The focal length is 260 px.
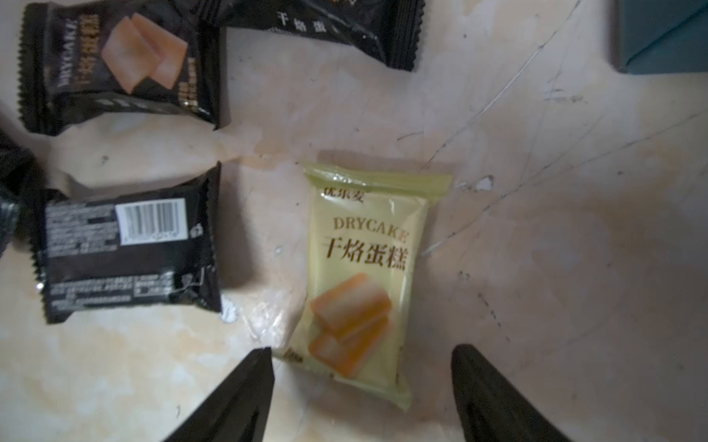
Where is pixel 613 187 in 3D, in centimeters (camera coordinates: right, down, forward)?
(10.1, -1.2, 9.9)

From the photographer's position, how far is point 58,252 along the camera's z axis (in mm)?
106

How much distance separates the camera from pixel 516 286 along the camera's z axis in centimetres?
10.2

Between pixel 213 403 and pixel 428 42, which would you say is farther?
pixel 428 42

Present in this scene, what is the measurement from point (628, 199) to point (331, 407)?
14.0 centimetres

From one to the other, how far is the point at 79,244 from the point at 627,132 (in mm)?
219

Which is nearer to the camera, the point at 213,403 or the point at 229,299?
the point at 213,403

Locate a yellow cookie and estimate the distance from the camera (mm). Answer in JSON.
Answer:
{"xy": [367, 272], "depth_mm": 92}

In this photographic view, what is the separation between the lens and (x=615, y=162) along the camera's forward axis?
0.327 ft

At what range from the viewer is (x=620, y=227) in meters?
0.099

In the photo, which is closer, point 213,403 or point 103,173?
point 213,403

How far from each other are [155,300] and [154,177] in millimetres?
51

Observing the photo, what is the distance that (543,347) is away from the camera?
0.101 m

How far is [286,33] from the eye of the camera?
11.3 cm

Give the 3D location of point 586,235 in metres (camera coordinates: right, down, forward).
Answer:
(0.090, 0.005, 0.100)

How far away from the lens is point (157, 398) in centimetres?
11.6

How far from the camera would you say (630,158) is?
0.099 meters

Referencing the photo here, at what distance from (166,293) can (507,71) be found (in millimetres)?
158
